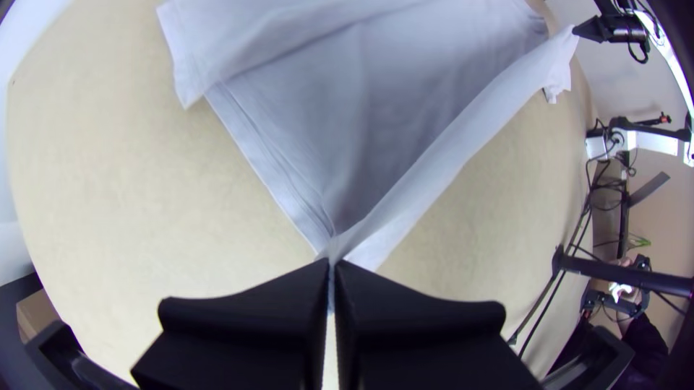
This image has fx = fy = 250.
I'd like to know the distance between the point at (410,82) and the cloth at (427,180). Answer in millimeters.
93 mm.
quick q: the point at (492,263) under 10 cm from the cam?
No.
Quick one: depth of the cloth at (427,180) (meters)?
0.207 m.
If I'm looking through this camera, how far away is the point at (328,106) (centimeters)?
18.7 cm.
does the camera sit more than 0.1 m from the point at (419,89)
Yes.
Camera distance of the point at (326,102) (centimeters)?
18.7 cm.
